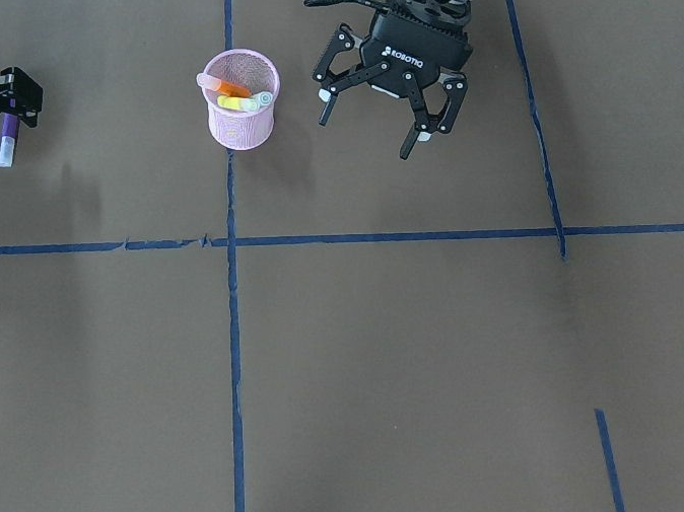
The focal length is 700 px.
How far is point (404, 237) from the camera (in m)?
0.847
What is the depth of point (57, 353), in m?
0.778
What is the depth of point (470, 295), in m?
0.819
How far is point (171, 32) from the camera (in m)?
0.957
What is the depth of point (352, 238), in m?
0.841
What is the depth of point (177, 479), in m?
0.728
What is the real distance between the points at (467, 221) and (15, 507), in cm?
58.8
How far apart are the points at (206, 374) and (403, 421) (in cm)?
22.0
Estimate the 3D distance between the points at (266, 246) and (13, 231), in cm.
29.9
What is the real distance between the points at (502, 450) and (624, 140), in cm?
43.1
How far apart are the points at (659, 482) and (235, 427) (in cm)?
45.5
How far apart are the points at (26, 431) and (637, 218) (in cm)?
75.8
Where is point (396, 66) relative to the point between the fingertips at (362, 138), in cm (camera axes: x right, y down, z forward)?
2.7, -6.9, -5.3
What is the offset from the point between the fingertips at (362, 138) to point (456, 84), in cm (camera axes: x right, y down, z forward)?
8.4, -5.1, -5.7
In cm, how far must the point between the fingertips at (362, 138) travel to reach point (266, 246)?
19.0
